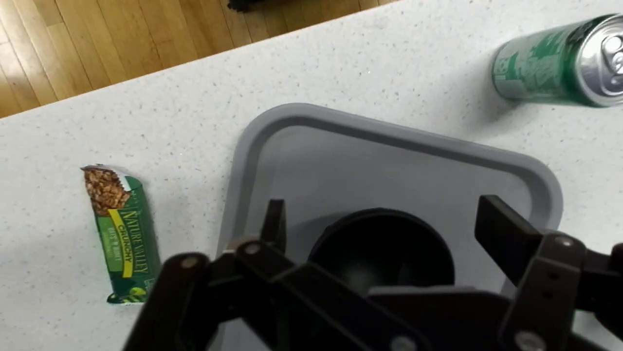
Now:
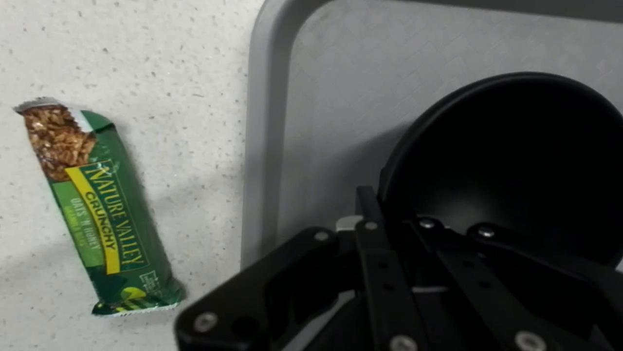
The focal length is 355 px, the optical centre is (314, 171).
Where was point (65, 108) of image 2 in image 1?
[114, 172]
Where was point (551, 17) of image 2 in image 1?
[421, 152]
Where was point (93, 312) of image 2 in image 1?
[107, 300]
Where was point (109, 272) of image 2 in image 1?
[124, 276]
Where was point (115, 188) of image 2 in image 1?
[137, 224]
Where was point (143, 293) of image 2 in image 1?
[144, 292]
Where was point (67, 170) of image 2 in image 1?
[109, 210]
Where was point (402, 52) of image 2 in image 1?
[330, 161]
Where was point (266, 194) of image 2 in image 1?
[233, 238]
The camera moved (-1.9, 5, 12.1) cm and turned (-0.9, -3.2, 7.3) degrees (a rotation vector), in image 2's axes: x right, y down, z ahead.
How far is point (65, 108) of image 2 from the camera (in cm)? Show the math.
Same point in image 1: (114, 172)
Lens distortion: small
Corrected for the turn = (114, 172) rotated by (0.9, 3.2, -7.3) degrees = (141, 190)
Shift in y = 190 - 108 = 82 px
Pixels from centre = 190 - 171 = 19 px
Depth = (focal length * move down - pixels from centre * move ahead) / shift = (355 * 5 - 19 * 12.1) / 82 = (1775 - 229.9) / 82 = 1545.1 / 82 = 18.8 cm
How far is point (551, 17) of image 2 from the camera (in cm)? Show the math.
Same point in image 1: (421, 152)
Lens distortion: small
Corrected for the turn = (421, 152) rotated by (0.9, 3.2, -7.3) degrees = (439, 131)
Shift in y = 131 - 17 = 114 px
Pixels from centre = 131 - 171 = -40 px
Depth = (focal length * move down - pixels from centre * move ahead) / shift = (355 * 5 - (-40) * 12.1) / 114 = (1775 - (-484)) / 114 = 2259 / 114 = 19.8 cm
